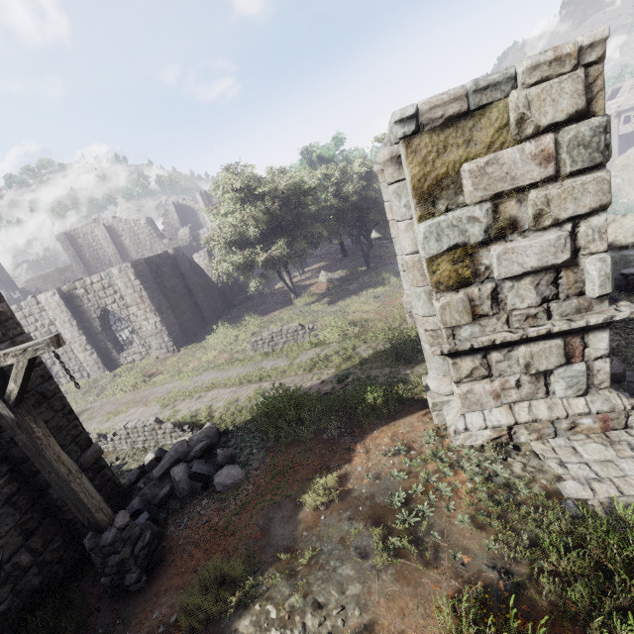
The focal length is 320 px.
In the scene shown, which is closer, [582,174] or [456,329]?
[582,174]

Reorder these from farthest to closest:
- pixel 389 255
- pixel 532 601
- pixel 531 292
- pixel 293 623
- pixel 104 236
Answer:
pixel 104 236
pixel 389 255
pixel 531 292
pixel 293 623
pixel 532 601

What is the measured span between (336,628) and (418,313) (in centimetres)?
500

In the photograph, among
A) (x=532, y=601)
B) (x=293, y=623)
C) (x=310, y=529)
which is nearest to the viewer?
(x=532, y=601)

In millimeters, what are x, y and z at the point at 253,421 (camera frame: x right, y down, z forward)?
(-1929, 3155, 9570)

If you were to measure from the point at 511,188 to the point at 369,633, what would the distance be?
617 centimetres

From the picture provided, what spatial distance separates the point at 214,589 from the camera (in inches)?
199

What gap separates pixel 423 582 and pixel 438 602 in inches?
10.6

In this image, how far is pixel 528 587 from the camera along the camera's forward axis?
13.0ft

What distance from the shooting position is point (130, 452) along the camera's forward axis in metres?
10.5

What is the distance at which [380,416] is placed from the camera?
7.69 m

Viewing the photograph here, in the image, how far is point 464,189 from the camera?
4676 millimetres

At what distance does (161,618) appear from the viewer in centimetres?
502

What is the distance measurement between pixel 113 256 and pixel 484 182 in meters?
42.9

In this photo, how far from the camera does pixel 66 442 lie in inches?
272

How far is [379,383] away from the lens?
880cm

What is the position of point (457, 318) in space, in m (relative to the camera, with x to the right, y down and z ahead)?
(2.40, 0.03, 5.43)

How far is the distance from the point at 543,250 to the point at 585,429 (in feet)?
11.4

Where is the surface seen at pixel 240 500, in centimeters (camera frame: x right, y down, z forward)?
(-164, 392, 676)

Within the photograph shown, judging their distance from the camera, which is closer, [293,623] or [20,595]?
[293,623]

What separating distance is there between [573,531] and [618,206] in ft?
103

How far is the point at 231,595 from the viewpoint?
4.87 meters

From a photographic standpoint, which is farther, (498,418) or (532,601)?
(498,418)
